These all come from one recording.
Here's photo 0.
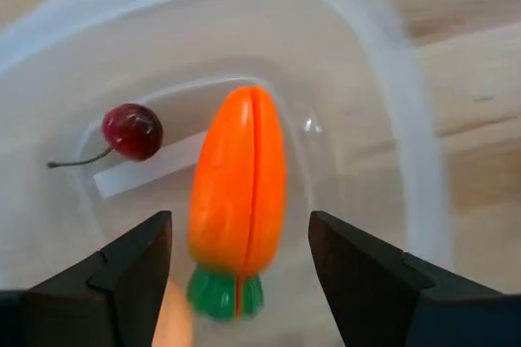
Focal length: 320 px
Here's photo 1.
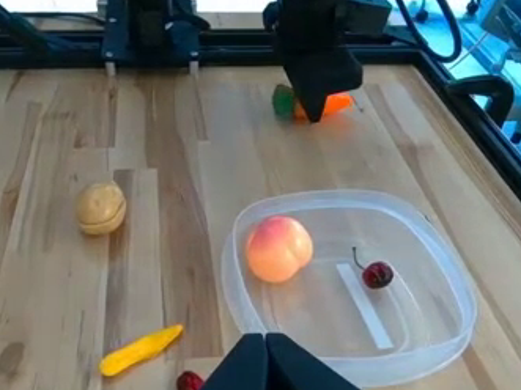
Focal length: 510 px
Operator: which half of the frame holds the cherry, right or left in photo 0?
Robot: left
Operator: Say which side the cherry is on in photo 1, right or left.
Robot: right
